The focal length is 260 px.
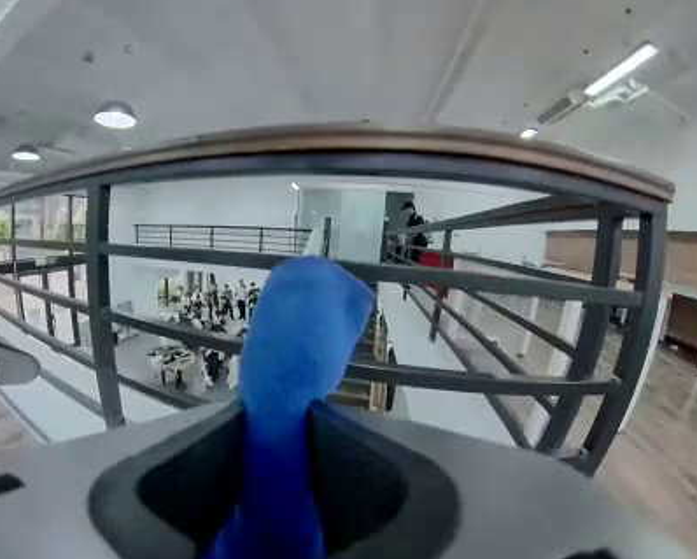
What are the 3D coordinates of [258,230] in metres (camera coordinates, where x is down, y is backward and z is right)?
(-1.337, -6.714, -2.387)

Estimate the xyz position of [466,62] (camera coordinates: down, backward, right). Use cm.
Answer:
(-281.5, -293.9, 175.2)

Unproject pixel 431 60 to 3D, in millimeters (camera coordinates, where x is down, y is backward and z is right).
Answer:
(-3123, -3258, 1396)

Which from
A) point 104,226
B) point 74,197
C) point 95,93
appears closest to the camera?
point 104,226

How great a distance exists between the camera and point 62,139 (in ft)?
10.201

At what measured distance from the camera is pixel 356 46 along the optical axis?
3.059 metres

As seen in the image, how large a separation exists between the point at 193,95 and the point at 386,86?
142.10 inches

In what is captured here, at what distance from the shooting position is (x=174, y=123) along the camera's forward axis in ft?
15.521

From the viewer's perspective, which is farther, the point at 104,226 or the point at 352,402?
the point at 352,402

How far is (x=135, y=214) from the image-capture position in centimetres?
650.4

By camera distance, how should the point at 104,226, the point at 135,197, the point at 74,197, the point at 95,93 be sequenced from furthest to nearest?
the point at 135,197
the point at 74,197
the point at 95,93
the point at 104,226

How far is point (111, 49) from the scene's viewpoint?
6.459ft

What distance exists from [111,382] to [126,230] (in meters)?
8.608

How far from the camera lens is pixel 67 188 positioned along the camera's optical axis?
0.485 m

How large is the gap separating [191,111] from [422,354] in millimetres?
6167

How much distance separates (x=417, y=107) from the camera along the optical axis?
4.788 metres

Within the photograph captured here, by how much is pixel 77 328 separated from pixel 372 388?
7.933 meters

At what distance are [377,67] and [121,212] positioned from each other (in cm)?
788.4

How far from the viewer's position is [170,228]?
6644mm

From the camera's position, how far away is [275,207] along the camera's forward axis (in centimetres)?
679.6

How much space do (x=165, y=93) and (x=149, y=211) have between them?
4.669m

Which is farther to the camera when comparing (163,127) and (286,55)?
(163,127)

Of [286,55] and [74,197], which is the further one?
[74,197]
